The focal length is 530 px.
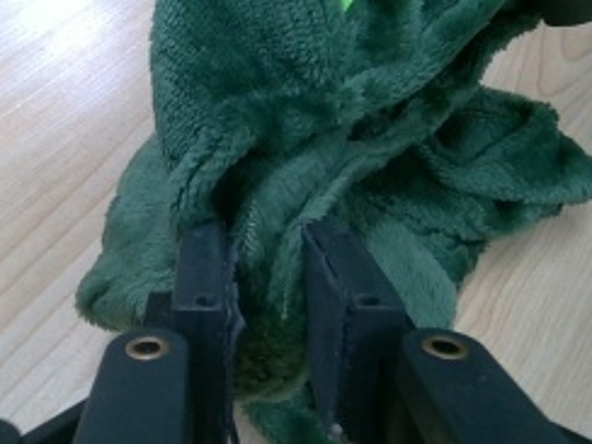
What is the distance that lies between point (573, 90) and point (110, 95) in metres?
0.199

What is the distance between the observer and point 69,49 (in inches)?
9.19

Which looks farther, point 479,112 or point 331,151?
point 479,112

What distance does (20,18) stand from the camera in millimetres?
242

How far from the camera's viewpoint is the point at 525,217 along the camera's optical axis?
177mm

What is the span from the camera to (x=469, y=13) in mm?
114

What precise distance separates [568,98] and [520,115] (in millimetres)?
76

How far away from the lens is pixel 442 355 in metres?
0.071

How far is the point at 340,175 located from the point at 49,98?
164mm

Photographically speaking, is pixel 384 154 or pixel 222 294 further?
pixel 384 154

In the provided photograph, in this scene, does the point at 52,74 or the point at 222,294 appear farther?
the point at 52,74

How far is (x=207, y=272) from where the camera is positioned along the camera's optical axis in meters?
0.082

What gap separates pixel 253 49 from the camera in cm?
9.8

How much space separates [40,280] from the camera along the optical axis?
0.172 metres

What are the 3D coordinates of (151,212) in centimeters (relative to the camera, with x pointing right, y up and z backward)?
(-3.3, 0.2, -11.5)

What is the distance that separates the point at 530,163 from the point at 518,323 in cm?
5.3

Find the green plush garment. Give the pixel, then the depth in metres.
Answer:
(328,127), 0.104 metres

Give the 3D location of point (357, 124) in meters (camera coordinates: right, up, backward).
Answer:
(0.012, 0.020, -0.113)
